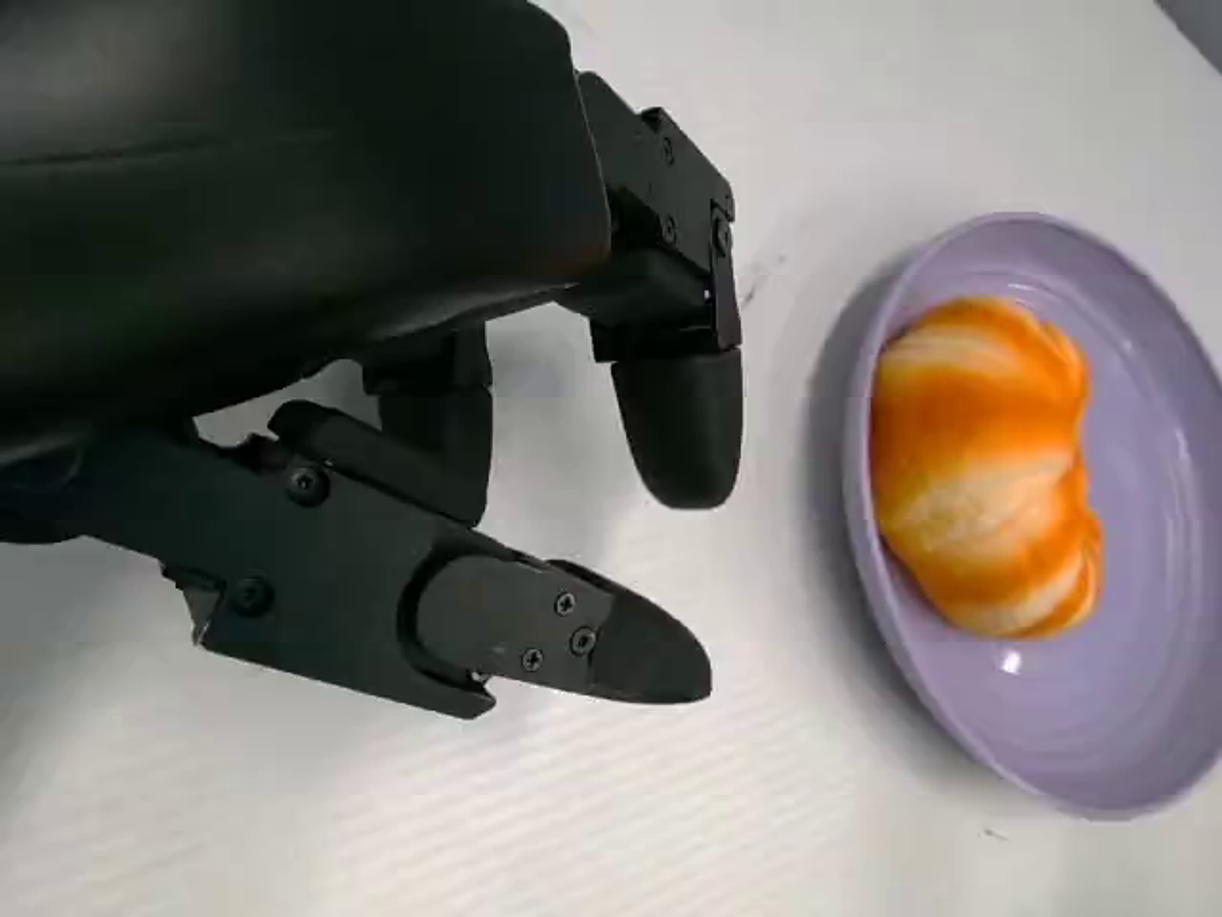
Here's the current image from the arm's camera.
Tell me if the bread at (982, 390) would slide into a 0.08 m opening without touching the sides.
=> yes
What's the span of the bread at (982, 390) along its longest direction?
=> 0.100 m
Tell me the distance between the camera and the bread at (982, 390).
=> 0.205 m
